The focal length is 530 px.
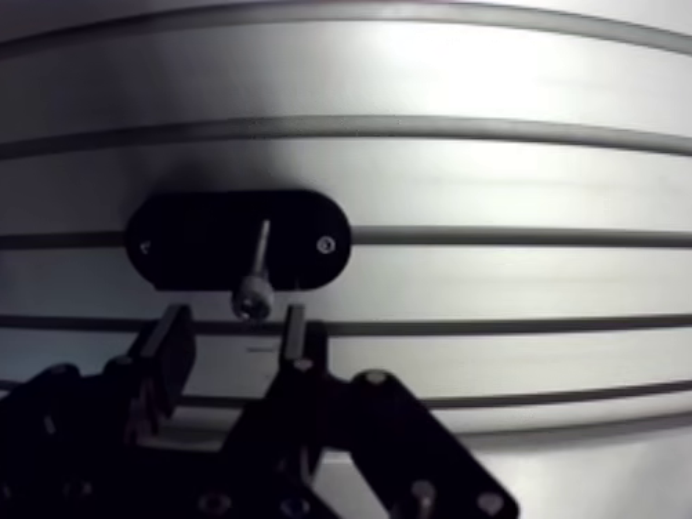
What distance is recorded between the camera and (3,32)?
0.193 m

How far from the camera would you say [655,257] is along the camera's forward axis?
24.3cm

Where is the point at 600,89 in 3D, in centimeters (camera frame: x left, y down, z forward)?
(-11.3, -7.6, 20.8)

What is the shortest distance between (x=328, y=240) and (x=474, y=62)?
0.099 meters

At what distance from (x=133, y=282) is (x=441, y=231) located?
0.152 meters

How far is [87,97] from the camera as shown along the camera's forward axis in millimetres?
209

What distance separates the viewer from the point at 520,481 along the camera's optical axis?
0.295 metres

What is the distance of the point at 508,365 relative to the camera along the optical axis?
0.271 meters

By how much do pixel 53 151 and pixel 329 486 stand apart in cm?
23.9

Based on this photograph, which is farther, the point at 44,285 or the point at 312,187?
the point at 44,285

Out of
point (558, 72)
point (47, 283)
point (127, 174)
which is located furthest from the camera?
point (47, 283)

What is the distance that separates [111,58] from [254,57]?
2.55 inches

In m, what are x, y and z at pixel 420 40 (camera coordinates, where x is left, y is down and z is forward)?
(-0.031, -0.089, 0.201)

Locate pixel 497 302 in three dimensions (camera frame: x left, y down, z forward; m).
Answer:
(-0.075, 0.021, 0.254)

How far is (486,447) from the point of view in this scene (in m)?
0.287

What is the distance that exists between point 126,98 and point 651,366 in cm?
31.4

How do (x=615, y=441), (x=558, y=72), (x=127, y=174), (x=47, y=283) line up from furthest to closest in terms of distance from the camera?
(x=615, y=441), (x=47, y=283), (x=127, y=174), (x=558, y=72)

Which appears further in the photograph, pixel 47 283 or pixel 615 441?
pixel 615 441

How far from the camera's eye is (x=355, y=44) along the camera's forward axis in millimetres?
203

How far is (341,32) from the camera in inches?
7.89

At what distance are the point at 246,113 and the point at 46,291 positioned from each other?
148mm

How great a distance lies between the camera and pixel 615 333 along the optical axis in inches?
10.35

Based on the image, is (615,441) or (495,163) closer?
(495,163)
